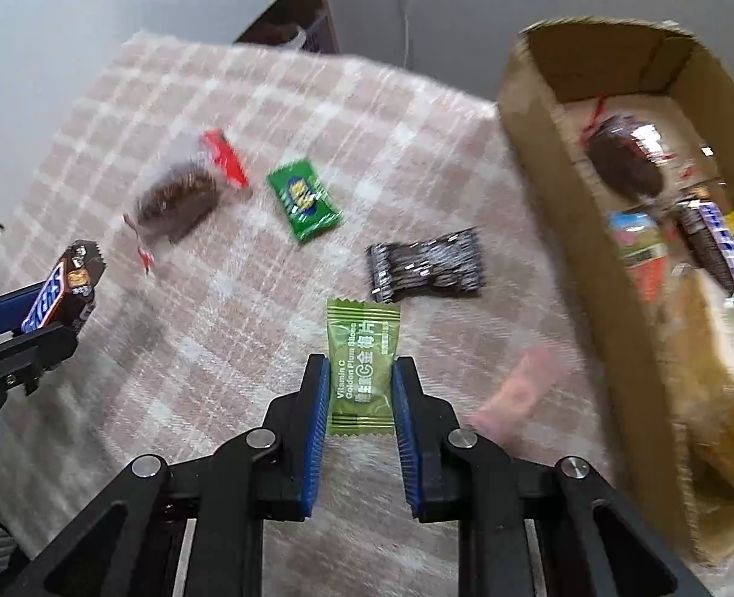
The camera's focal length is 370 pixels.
The camera's distance to the black packet at (427, 265) comes out to 16.1 cm.
Comparing how far the dark cake at (178, 193) and the cardboard box at (567, 205) are from the camera, the farther is the dark cake.
Along the camera's viewing axis, the dark green packet at (305, 202) is 17.8 cm out.
The light green plum-slice packet at (361, 369) appears at a camera distance of 11.8 cm.
Relative to the camera, the pink packet at (518, 393) sits at a depth of 15.1 cm.
From the viewpoint of this photo, the spot at (298, 124) is 19.4 cm away.
Looking through the camera, the spot at (448, 51) is about 55.6 cm away.
